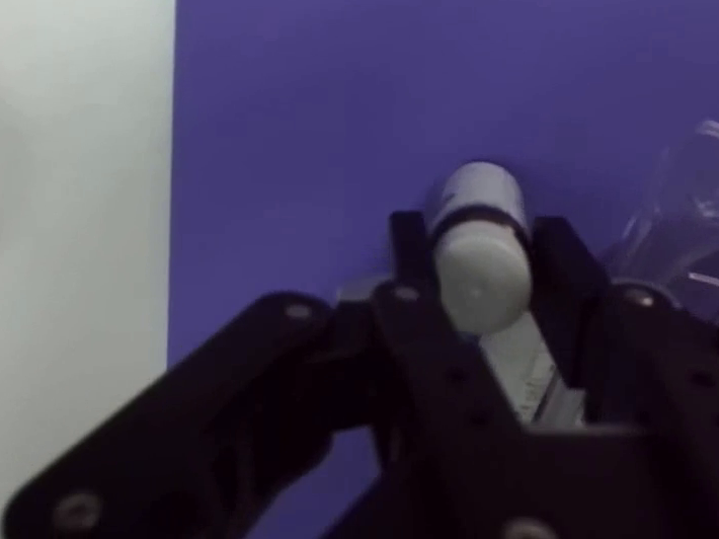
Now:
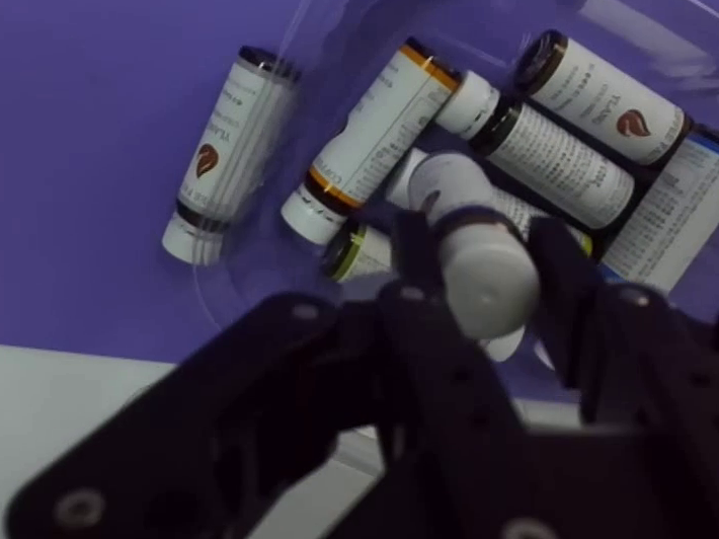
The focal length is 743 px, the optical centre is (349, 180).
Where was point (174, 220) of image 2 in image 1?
hidden
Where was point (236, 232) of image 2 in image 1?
hidden
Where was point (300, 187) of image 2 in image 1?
hidden
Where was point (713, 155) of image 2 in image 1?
out of view
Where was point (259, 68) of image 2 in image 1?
hidden
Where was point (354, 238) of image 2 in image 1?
hidden
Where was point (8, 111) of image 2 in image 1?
hidden
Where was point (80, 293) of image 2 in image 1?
out of view
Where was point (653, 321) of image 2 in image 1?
on the gripper
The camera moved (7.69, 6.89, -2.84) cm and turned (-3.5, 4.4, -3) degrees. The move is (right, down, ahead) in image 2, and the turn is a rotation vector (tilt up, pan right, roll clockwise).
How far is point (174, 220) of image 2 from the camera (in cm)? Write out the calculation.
Same point in image 1: hidden, so can't triangulate
Estimated depth ≈ 27.2 cm
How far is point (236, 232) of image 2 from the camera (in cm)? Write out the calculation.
Same point in image 1: hidden, so can't triangulate
Estimated depth ≈ 28.2 cm
